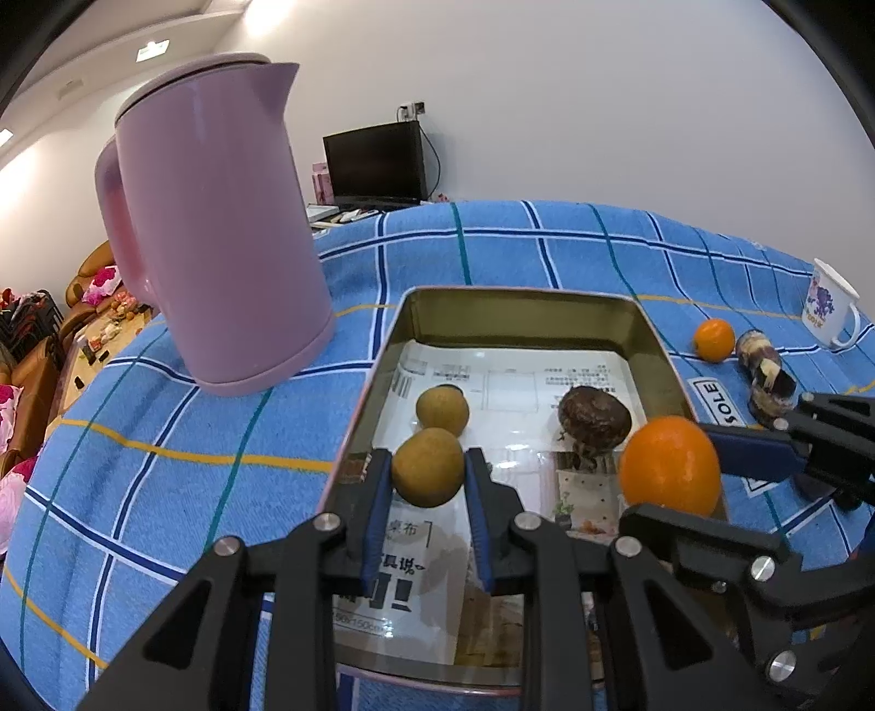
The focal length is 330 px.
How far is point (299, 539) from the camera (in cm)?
6.9
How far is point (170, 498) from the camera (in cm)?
14.3
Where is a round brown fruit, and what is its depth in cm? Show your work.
Pixel: (430, 462)
Edges: (394, 486), (462, 452)
Apparent size = √((462 − 394)² + (486 − 452)²) = 76 px
Real size ≈ 2.6 cm
Depth = focal length × real size ÷ apparent size = 330 × 2.6 ÷ 76 = 11.3 cm
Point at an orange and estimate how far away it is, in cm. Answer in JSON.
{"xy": [670, 465], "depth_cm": 7.6}
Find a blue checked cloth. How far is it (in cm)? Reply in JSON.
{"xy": [171, 467], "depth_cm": 16.0}
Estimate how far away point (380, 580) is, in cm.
11.5
